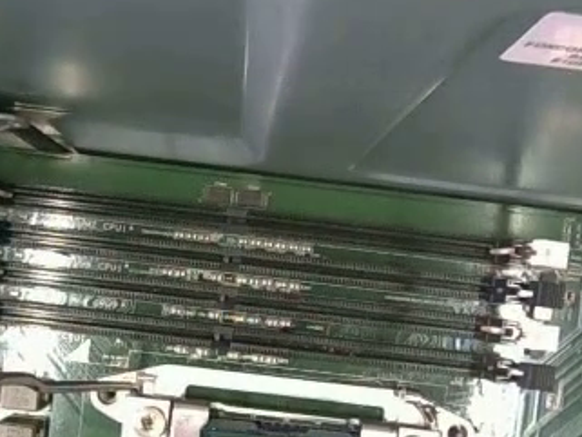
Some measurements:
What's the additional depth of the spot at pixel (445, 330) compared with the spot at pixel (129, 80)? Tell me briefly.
The spot at pixel (445, 330) is farther by 6.1 cm.
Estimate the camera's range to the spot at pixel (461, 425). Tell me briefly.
19.5 cm, roughly.
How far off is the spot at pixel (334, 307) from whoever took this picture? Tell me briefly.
Close to 19.3 cm.
